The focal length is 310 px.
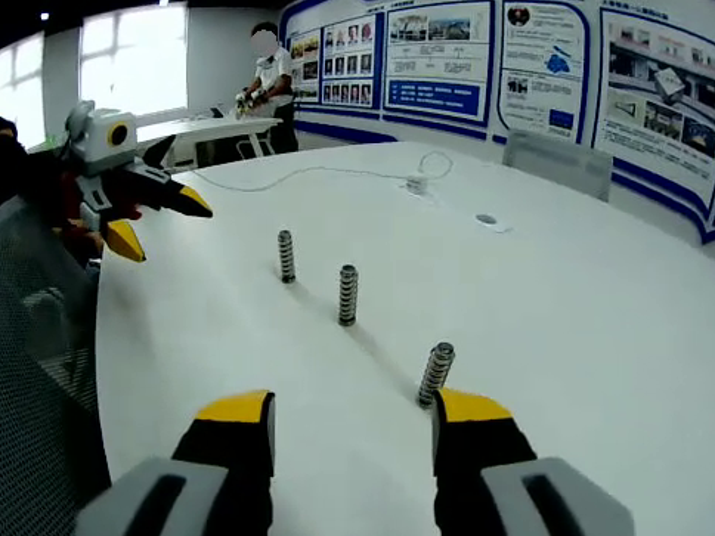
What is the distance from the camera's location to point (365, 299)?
0.320 metres

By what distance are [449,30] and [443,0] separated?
30.8 centimetres

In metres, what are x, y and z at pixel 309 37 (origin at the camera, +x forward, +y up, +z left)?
(3.310, 3.076, 0.643)

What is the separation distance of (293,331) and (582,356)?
283 mm

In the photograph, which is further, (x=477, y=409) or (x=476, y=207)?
(x=476, y=207)

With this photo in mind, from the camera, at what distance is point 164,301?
291 mm

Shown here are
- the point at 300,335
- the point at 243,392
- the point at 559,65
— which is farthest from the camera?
the point at 559,65

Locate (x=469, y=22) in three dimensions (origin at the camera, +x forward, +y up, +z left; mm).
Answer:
(1745, 1881, -882)

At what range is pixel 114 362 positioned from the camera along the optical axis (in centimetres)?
20.9

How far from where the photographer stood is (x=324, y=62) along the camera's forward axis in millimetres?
3254

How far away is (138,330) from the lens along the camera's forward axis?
249mm

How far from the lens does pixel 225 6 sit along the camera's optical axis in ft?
9.971

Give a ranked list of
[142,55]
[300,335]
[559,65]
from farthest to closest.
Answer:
1. [142,55]
2. [559,65]
3. [300,335]

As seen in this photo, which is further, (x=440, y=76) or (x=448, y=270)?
(x=440, y=76)

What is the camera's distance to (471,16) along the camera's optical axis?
169.8cm

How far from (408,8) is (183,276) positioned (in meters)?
3.027

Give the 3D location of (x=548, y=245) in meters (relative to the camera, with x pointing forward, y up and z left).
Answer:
(0.445, 0.032, -0.316)

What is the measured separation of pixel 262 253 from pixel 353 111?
3.265m

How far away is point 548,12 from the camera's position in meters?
1.246

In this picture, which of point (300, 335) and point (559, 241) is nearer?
point (300, 335)

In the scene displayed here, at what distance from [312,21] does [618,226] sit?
168.54 inches

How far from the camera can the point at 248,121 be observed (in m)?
2.081

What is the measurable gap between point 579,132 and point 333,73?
2.838 metres
